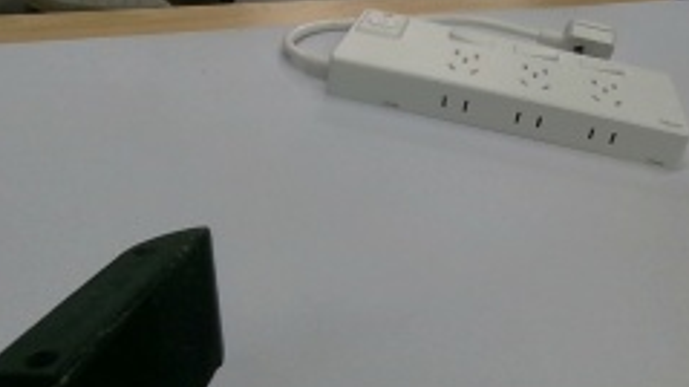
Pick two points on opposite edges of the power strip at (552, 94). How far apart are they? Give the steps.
Actual span ≈ 21.2 cm
Edges: (335, 47), (687, 124)
Apparent span = √((687 - 335)² + (124 - 47)²) = 360 px
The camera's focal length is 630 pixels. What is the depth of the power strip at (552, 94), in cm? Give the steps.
Distance = focal length × actual span / apparent span = 630 × 21.2 / 360 = 37.1 cm
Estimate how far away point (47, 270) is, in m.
0.239
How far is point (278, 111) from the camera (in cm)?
35.7
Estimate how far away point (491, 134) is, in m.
0.371
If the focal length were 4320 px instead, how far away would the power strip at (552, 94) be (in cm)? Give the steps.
Distance = focal length × actual span / apparent span = 4320 × 21.2 / 360 = 254.4 cm
